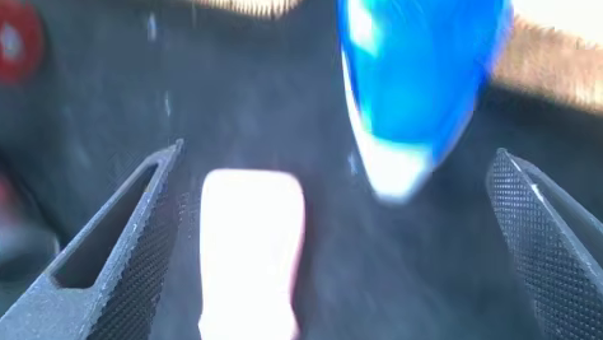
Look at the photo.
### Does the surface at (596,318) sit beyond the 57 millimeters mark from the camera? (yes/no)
yes

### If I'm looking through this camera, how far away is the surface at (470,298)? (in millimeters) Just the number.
212

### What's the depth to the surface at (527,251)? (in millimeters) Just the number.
105

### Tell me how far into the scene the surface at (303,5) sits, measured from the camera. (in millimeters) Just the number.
252

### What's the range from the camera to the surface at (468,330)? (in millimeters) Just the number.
210

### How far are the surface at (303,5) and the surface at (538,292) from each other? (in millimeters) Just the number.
208

